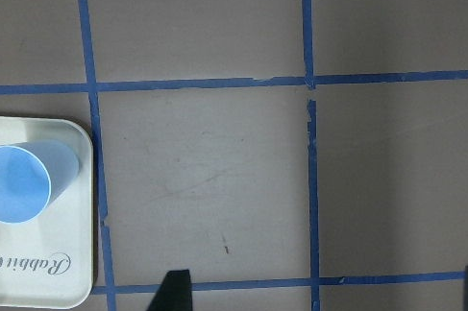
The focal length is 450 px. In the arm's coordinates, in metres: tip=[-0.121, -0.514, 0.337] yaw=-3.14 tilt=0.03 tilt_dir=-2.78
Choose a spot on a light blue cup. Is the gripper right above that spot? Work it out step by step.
Light blue cup: at (24, 176)
Spot straight below the gripper: (294, 137)
Error right in the picture: about -0.297 m
Error up in the picture: about -0.033 m
Picture right, in the arm's axes = (cos(yaw), sin(yaw)) = (cos(-3.14), sin(-3.14)) = (-1.000, -0.002)
Picture up, in the arm's axes = (-sin(yaw), cos(yaw)) = (0.002, -1.000)
Move = error right * picture right + error up * picture up = -0.297 * (-1.000, -0.002) + (-0.033) * (0.002, -1.000) = (0.297, 0.034) m
Goal = tip + move = (-0.121, -0.514) + (0.297, 0.034) = (0.176, -0.480) m
Distance to move = sqrt(0.297^2 + 0.034^2) = 0.299 m
Lined up (within 0.02 m)? 0.299 >= 0.02, so no
